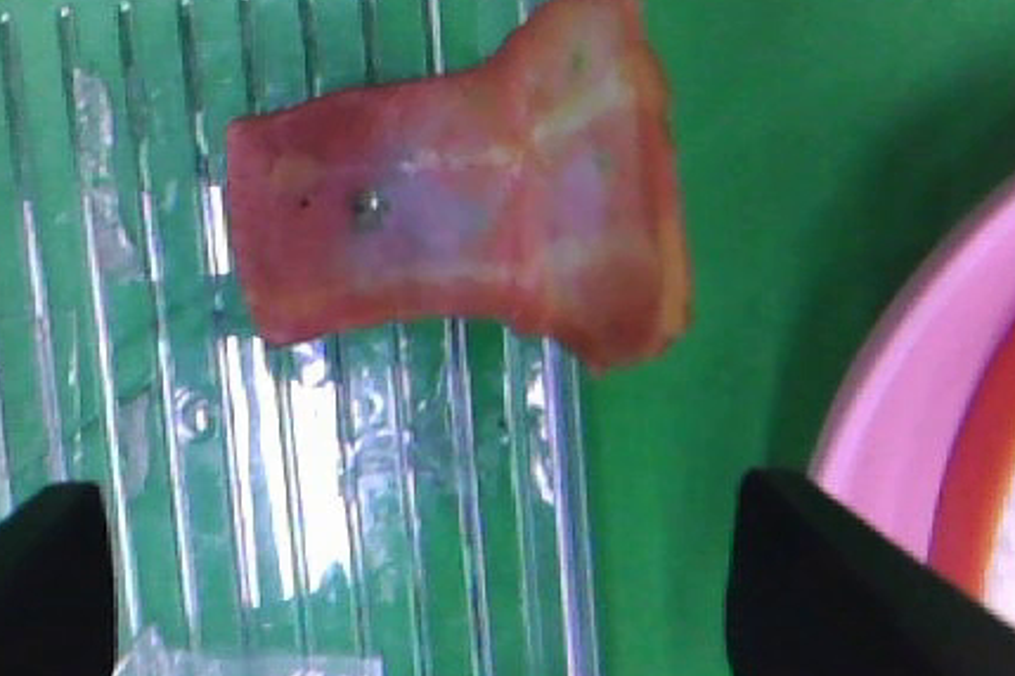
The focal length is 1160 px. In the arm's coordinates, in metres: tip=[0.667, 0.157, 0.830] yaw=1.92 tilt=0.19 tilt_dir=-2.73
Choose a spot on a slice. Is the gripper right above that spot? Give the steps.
Slice: pixel (472, 232)
Where the gripper would land: (412, 334)
Error right in the image ≈ 0.010 m
Error up in the image ≈ 0.020 m
Image right, in the arm's axes = (cos(yaw), sin(yaw)) = (cos(1.92), sin(1.92)) = (-0.342, 0.940)
Image up, in the arm's axes = (-sin(yaw), cos(yaw)) = (-0.940, -0.342)
Move = error right × image right + error up × image up = 0.010 × (-0.342, 0.940) + 0.020 × (-0.940, -0.342) = (-0.022, 0.003) m
Goal = tip + move = (0.667, 0.157) + (-0.022, 0.003) = (0.645, 0.160) m
Distance to move = √((-0.022)² + 0.003²) = 0.022 m
Lined up (within 0.02 m)? 0.022 ≥ 0.02, so no
